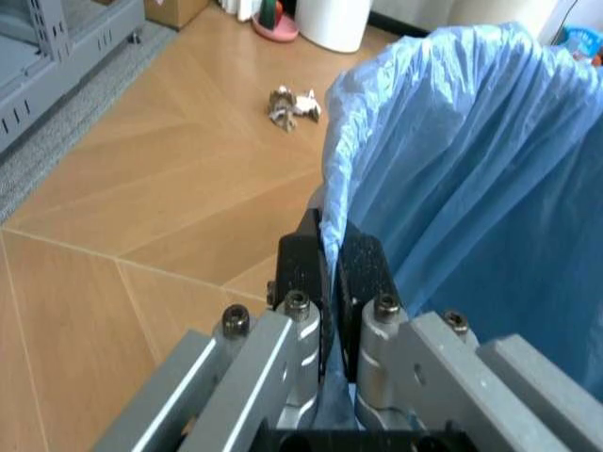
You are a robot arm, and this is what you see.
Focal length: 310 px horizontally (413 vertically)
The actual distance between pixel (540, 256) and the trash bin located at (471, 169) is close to 59 millimeters.
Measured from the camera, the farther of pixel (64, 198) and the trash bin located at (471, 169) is pixel (64, 198).
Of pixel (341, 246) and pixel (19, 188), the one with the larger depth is pixel (19, 188).
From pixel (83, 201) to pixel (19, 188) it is 112 millimeters.
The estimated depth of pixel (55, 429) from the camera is 383 millimeters.
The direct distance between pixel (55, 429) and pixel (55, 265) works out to 216 millimeters.
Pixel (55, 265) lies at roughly 507 millimeters from the camera.
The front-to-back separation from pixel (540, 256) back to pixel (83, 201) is 406 millimeters.
